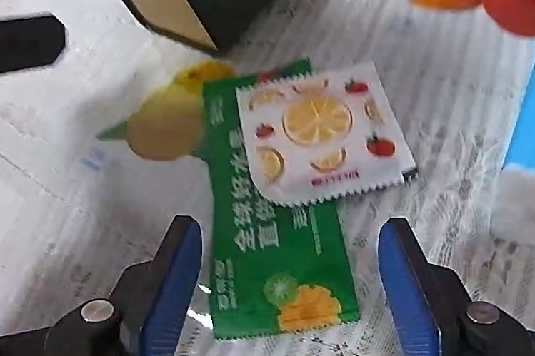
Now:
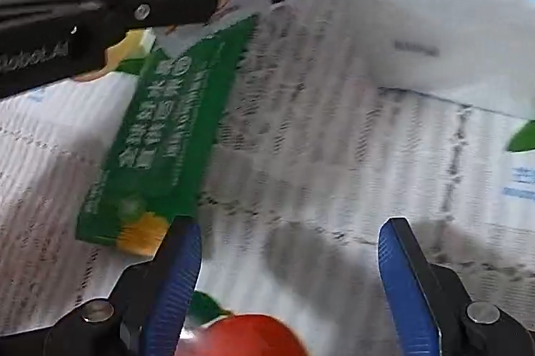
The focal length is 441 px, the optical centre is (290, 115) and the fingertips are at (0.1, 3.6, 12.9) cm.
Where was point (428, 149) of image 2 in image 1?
out of view
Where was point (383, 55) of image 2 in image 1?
[515, 221]
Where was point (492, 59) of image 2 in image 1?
out of view
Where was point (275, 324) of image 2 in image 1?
out of view
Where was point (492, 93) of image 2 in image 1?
out of view
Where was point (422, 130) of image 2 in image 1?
[531, 288]
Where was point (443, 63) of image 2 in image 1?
out of view
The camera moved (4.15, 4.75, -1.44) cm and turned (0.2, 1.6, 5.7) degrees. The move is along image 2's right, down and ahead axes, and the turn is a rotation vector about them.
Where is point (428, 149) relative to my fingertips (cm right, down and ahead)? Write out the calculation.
In image 1: out of view, so can't triangulate
Estimated depth ≈ 14.1 cm
Right of the camera ≈ 4.6 cm
Down from the camera ≈ 1.1 cm
Offset = (right, down, depth) - fingertips = (4.6, 1.1, 14.1) - (0.1, 3.6, 12.9) = (4.5, -2.5, 1.2) cm
Between the fingers? no
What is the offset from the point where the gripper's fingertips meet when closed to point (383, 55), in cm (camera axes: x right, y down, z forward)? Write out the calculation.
In image 1: (515, 221)
Lens distortion: too large to triangulate
Estimated depth ≈ 14.3 cm
Right of the camera = (x - centre x) × depth / focal length = (383 - 290) × 14.3 / 441 = 3.0 cm
Down from the camera = (y - centre y) × depth / focal length = (55 - 115) × 14.3 / 441 = -1.9 cm
Offset = (right, down, depth) - fingertips = (3.0, -1.9, 14.3) - (0.1, 3.6, 12.9) = (2.9, -5.5, 1.4) cm
Between the fingers? no
